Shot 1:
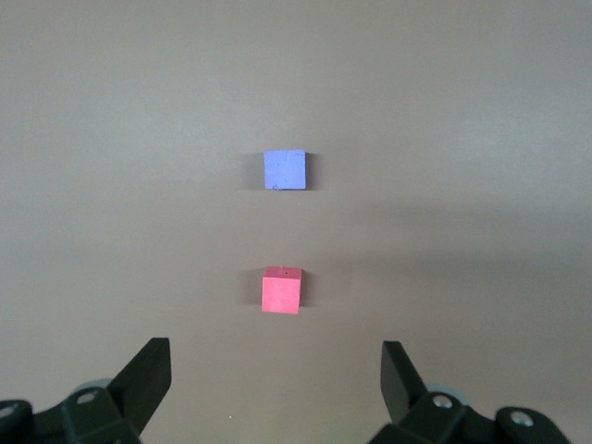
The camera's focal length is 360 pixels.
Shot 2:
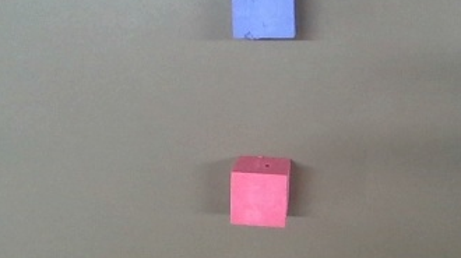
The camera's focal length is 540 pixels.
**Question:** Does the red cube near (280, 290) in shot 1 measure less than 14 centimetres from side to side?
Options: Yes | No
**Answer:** Yes

